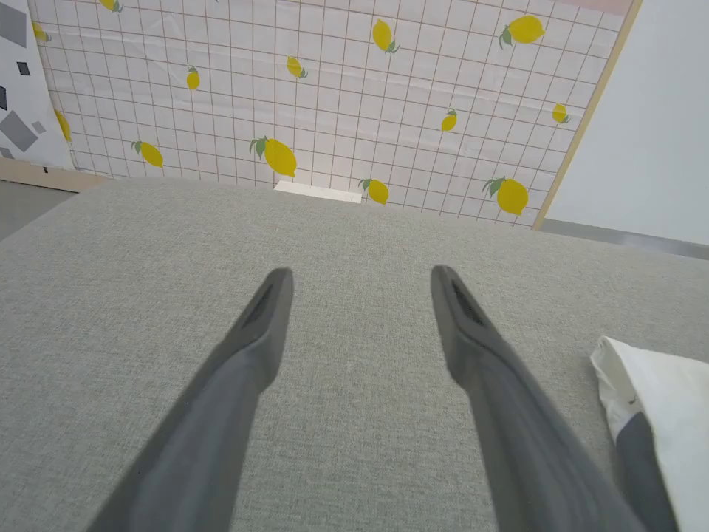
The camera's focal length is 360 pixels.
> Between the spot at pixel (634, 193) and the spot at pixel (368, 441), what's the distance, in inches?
49.1 inches.
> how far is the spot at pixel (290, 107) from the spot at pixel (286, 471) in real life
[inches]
32.2 inches.
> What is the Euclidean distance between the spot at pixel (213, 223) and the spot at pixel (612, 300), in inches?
14.9 inches.
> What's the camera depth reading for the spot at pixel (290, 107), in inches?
32.9 inches.
